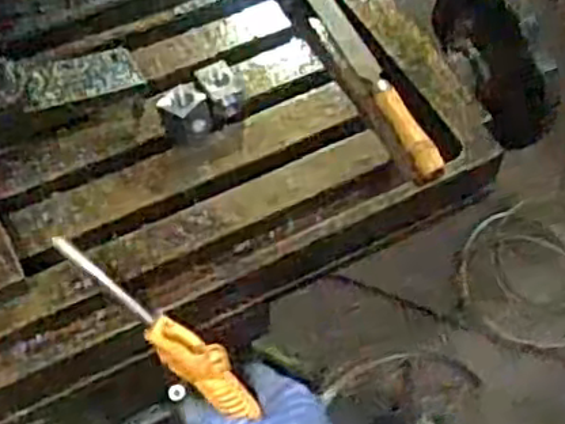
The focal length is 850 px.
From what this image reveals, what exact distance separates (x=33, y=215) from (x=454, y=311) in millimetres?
1066

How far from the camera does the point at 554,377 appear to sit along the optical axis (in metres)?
1.423

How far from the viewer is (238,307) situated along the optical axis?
565mm

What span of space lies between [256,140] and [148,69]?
0.353ft

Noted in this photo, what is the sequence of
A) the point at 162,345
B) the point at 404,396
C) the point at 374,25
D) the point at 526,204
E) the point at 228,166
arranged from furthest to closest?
the point at 526,204
the point at 404,396
the point at 374,25
the point at 228,166
the point at 162,345

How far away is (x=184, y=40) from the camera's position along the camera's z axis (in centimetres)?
65.2

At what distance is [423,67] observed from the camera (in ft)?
2.098

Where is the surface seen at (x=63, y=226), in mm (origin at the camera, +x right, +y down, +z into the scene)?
(-142, 9, 559)

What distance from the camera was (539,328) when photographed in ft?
4.731

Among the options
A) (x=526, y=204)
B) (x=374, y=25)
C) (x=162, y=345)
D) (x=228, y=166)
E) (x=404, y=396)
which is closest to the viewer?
(x=162, y=345)

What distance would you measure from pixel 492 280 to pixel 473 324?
0.273 feet

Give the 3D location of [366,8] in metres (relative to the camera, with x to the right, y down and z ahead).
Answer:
(0.067, -0.162, 0.678)

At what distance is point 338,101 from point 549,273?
0.957 metres

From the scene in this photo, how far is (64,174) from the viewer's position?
0.577 metres

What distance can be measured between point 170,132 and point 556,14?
141.8cm

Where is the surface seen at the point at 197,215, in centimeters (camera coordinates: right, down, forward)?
(-5.5, 0.2, 55.7)

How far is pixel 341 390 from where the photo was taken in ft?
4.256

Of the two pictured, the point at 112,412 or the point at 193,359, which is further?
the point at 112,412

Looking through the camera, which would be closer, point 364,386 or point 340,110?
point 340,110

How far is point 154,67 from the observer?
63.4 cm

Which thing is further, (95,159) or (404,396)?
(404,396)

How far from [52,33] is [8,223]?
0.170m

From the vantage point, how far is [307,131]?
23.40 inches
